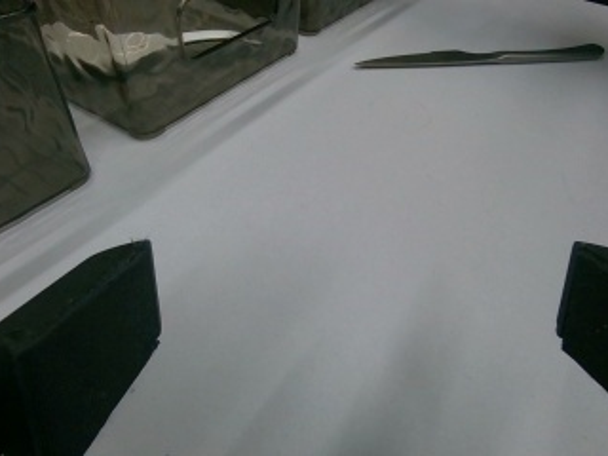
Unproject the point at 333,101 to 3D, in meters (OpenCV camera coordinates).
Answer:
(0.019, -0.081, 0.261)

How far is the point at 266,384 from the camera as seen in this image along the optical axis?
0.449 feet

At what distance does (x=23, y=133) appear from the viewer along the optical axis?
0.536ft

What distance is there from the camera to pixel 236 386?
0.447ft

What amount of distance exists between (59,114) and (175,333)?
0.10 metres

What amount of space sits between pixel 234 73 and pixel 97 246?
0.14 meters

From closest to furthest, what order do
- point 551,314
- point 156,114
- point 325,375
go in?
point 325,375, point 551,314, point 156,114

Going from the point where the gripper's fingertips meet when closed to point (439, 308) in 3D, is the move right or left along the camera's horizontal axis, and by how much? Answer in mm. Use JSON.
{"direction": "right", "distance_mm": 39}

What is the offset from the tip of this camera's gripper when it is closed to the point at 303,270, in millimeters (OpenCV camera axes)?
(-15, 11, 58)

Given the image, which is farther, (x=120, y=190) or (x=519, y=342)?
(x=120, y=190)

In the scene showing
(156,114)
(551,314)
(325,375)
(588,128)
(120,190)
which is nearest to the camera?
(325,375)

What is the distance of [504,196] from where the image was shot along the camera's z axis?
209mm

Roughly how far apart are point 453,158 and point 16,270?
0.21 meters

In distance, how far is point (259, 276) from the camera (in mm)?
167

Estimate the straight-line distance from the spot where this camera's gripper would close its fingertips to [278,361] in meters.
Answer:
0.06

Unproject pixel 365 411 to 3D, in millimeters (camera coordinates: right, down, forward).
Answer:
(20, 60, 132)

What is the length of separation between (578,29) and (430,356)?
398 mm

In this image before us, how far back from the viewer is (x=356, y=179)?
211mm

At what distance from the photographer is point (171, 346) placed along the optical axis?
0.474ft

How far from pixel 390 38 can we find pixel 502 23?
126 mm

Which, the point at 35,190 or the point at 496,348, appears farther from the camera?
the point at 35,190

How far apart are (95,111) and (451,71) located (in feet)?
0.79

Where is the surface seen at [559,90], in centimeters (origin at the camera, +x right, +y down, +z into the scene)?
(18.8, -10.1, 29.3)

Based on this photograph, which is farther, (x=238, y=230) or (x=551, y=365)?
(x=238, y=230)

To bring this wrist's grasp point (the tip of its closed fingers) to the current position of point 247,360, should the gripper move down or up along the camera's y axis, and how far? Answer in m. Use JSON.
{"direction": "down", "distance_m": 0.039}

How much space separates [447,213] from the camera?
0.20 metres

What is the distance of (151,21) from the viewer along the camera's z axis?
0.19m
